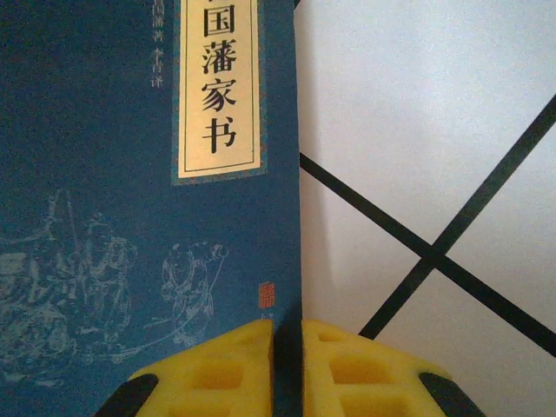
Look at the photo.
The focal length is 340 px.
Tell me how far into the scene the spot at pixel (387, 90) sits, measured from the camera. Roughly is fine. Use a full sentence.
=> The spot at pixel (387, 90) lies at roughly 10 cm from the camera.
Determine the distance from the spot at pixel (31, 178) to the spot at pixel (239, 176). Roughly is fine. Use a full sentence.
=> The distance from the spot at pixel (31, 178) to the spot at pixel (239, 176) is 9 cm.
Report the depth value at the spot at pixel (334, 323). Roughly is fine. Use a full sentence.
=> Seen from the camera, the spot at pixel (334, 323) lies at a depth of 10 cm.
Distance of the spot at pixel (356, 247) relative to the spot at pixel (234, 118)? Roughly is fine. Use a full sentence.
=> The spot at pixel (234, 118) and the spot at pixel (356, 247) are 6 cm apart.
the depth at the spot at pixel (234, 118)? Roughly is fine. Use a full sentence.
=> The spot at pixel (234, 118) appears at a camera distance of 11 cm.
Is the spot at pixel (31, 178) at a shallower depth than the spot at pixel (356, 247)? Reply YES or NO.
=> NO
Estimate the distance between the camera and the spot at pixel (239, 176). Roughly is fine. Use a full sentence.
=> The distance between the lens and the spot at pixel (239, 176) is 11 cm.
